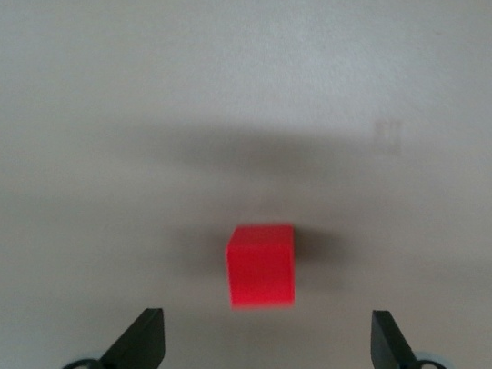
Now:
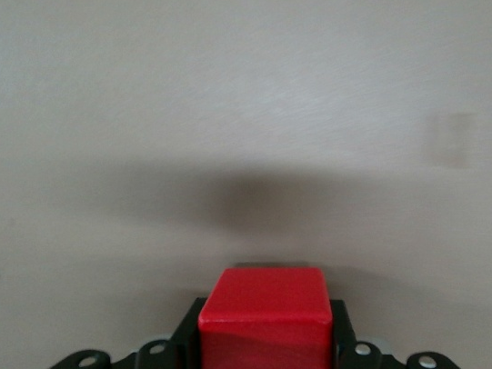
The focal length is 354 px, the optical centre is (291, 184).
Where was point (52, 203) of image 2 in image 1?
[136, 182]
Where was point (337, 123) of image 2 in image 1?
[313, 128]
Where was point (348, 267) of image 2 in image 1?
[322, 218]
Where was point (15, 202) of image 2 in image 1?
[114, 182]
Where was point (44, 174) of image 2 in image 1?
[130, 164]
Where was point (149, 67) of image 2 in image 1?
[192, 96]
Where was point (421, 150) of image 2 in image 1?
[367, 144]
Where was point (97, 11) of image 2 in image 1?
[158, 61]
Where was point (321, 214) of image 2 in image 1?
[304, 185]
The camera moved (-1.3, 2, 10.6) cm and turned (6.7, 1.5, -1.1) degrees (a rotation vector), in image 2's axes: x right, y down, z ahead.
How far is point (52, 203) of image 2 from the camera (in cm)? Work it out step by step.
In image 1: (136, 182)
Lens distortion: small
Corrected for the turn = (136, 182) rotated by (-6.7, -1.5, 1.1) degrees = (124, 221)
Disparity in x = 124 - 52 = 72 px
Pixels from centre = 124 - 291 = -167 px
Depth = (focal length * move right - pixels from centre * move ahead) / disparity = (354 * (-1.3) - (-167) * 10.6) / 72 = (-460.2 - (-1770.2)) / 72 = 1310 / 72 = 18.2 cm
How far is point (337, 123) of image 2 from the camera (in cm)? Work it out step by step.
In image 1: (313, 128)
Lens distortion: small
Corrected for the turn = (313, 128) rotated by (-6.7, -1.5, 1.1) degrees = (304, 170)
Disparity in y = 170 - 123 = 47 px
Pixels from centre = 170 - 184 = -14 px
Depth = (focal length * move down - pixels from centre * move ahead) / disparity = (354 * 2 - (-14) * 10.6) / 47 = (708 - (-148.4)) / 47 = 856.4 / 47 = 18.2 cm
